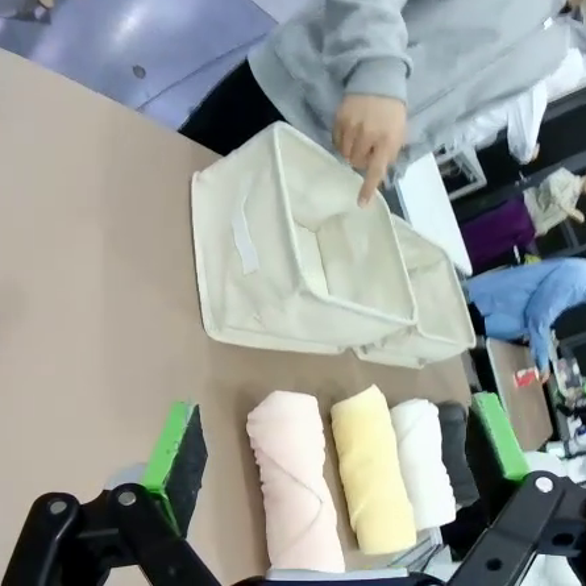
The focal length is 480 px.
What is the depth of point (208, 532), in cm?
39.7
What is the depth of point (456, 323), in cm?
92.5
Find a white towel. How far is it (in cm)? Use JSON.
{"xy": [415, 422], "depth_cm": 72.2}
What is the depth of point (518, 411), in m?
2.08
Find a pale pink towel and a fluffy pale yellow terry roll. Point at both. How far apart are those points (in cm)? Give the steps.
Pale pink towel: at (283, 427), depth ≈ 46.8 cm
Fluffy pale yellow terry roll: at (379, 510), depth ≈ 55.0 cm
Difference across the image ≈ 17.8 cm
Depth difference = 55.0 - 46.8 = 8.2 cm
Straight-line distance = √(difference across the image² + depth difference²) = √(17.8² + 8.2²) = 19.6 cm
